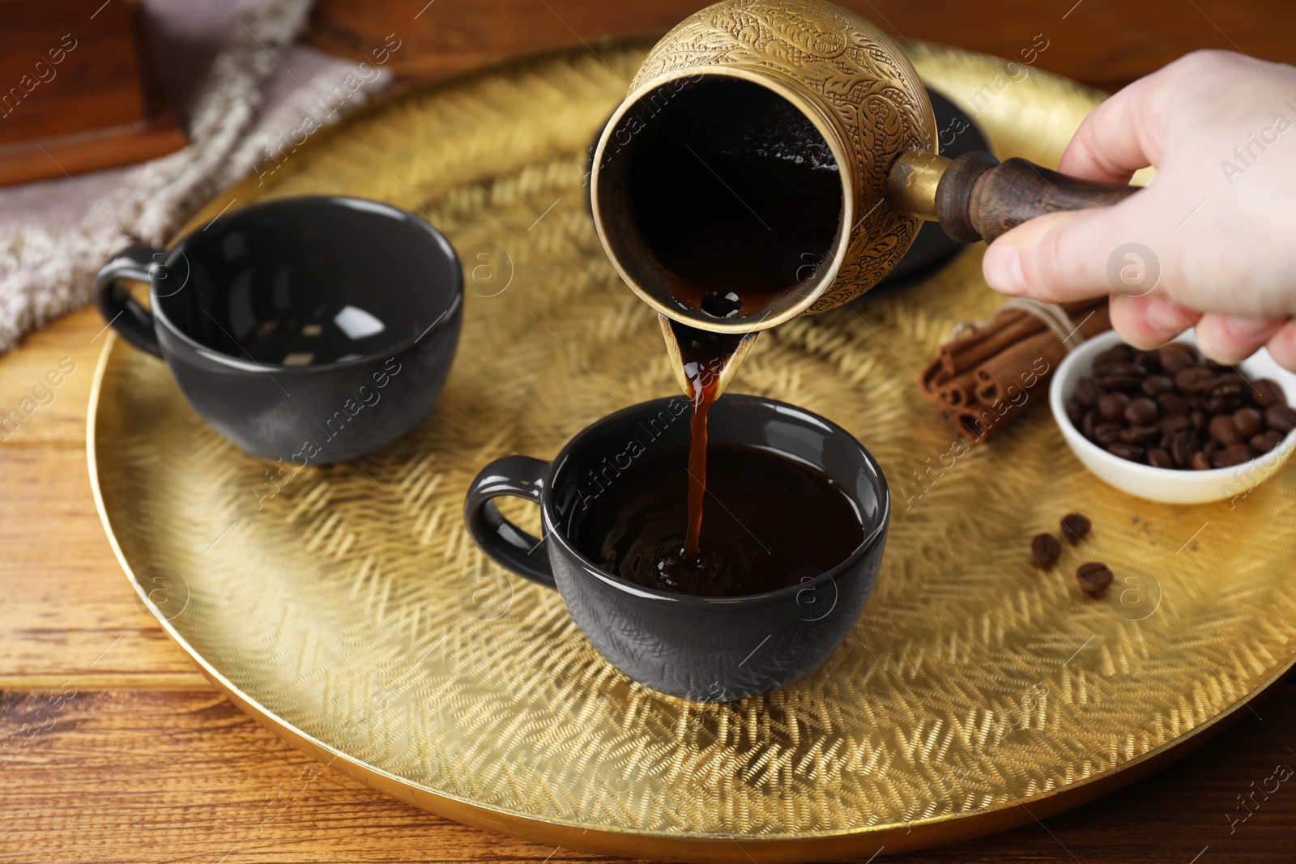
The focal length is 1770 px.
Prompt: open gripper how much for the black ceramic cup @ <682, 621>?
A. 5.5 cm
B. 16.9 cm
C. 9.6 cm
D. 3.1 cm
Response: C

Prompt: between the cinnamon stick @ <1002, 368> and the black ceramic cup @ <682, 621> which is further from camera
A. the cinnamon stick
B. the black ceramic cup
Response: A

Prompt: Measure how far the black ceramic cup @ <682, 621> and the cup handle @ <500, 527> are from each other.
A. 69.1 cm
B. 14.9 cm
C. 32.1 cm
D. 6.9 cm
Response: D

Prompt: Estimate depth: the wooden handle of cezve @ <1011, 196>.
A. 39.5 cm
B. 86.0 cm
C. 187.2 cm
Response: A

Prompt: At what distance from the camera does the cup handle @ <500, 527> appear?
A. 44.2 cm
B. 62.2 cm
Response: A

